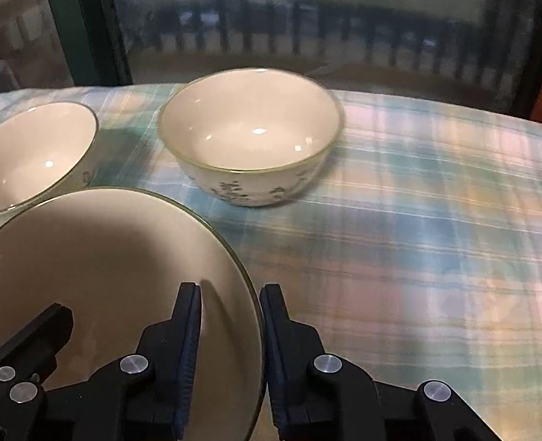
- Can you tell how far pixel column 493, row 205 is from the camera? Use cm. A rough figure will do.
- 27 cm
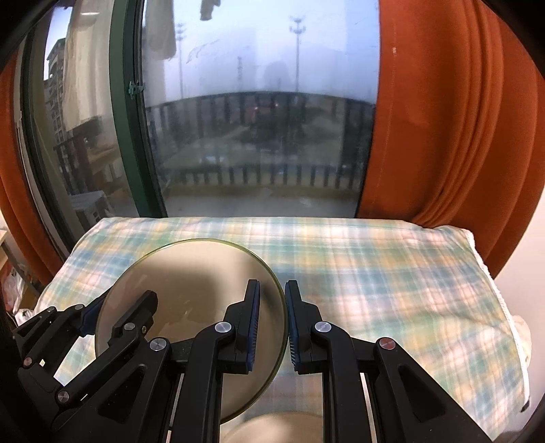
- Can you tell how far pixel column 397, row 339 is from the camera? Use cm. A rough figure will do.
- 26 cm
